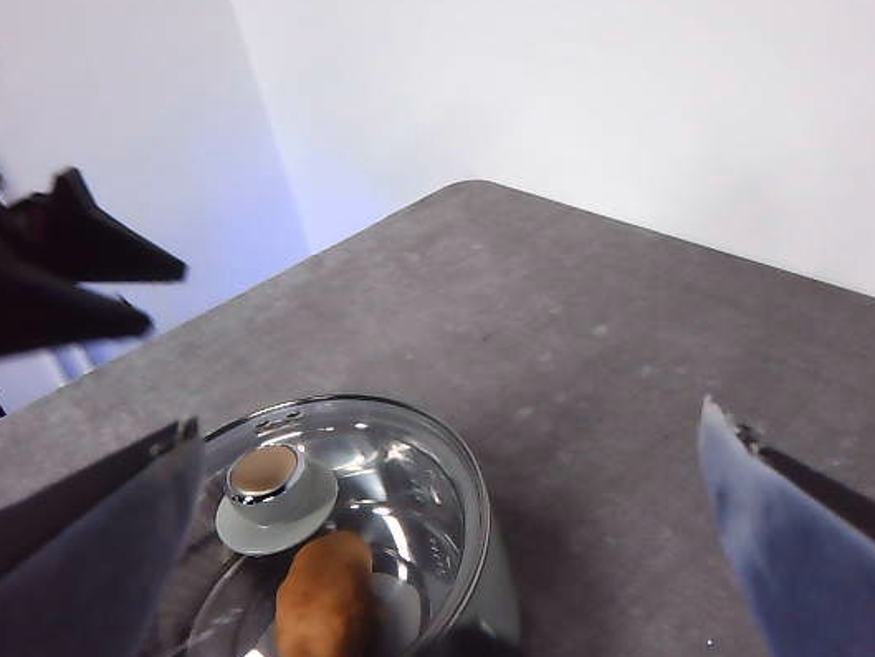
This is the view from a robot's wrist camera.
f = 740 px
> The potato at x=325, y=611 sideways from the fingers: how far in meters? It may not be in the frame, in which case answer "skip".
left by 0.011
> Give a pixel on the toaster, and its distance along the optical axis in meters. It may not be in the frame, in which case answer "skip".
skip
